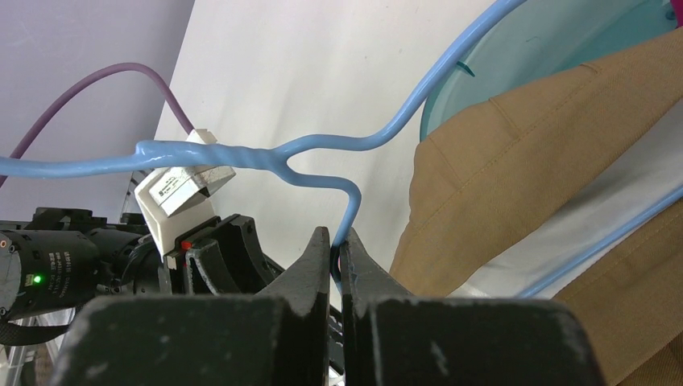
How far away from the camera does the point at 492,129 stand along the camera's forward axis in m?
0.189

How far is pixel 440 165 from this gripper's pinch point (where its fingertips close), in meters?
0.094

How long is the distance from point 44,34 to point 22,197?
0.279 metres

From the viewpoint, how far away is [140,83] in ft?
2.202

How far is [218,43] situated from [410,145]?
408mm

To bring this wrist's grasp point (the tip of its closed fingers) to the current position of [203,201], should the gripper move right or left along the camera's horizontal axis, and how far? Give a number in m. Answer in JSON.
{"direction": "left", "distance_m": 0.093}

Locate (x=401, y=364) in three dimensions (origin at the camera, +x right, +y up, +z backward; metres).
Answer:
(0.005, -0.015, -0.031)

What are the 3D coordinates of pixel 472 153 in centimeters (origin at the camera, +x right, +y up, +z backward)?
(7.5, 2.3, -19.6)

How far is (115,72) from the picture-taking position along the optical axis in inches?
24.55

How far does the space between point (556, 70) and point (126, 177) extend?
762 millimetres

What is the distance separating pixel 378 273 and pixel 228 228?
0.651ft

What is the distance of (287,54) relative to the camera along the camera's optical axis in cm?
47.3

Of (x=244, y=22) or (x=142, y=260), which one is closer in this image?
(x=142, y=260)

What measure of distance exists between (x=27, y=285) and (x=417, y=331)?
25.9cm

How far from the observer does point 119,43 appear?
62.1 cm

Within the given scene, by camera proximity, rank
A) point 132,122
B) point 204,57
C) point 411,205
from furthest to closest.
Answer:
1. point 132,122
2. point 204,57
3. point 411,205

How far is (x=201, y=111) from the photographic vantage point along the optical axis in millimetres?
586

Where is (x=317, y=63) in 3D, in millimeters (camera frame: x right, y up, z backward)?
(-28, 164, -437)

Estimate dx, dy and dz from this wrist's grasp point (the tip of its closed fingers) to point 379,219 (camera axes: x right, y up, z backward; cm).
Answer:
(4.3, -1.0, -21.2)

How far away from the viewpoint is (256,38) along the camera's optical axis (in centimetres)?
51.7

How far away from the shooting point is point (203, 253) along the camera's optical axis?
0.229 meters

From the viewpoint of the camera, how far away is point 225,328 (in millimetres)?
33

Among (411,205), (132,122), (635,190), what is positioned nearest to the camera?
(635,190)

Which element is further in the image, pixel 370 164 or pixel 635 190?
pixel 370 164

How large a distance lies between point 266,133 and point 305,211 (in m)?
0.134

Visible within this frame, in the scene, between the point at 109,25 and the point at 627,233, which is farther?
the point at 109,25

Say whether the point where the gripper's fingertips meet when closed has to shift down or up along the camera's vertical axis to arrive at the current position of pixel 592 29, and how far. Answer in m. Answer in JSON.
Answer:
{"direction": "up", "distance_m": 0.143}
